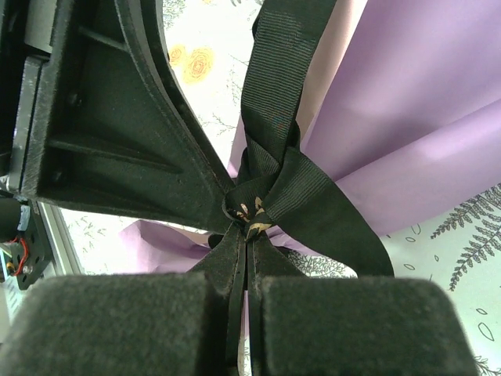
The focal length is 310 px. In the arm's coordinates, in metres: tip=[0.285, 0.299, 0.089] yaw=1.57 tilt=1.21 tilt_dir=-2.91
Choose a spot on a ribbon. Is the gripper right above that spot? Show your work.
Ribbon: at (282, 62)
Spot straight below the gripper: (248, 226)
Gap right in the image ≈ 0.041 m
Gap up in the image ≈ 0.049 m
Image right, in the arm's axes = (cos(yaw), sin(yaw)) = (cos(1.57), sin(1.57)) = (0.001, 1.000)
Image up, in the arm's axes = (-sin(yaw), cos(yaw)) = (-1.000, 0.001)
Move = gap right * image right + gap up * image up = 0.041 * (0.001, 1.000) + 0.049 * (-1.000, 0.001) = (-0.049, 0.041) m
Target = tip + move = (0.285, 0.299) + (-0.049, 0.041) = (0.236, 0.340) m
Length of the move = sqrt((-0.049)^2 + 0.041^2) = 0.064 m
Lined up (within 0.02 m)? 0.064 >= 0.02, so no
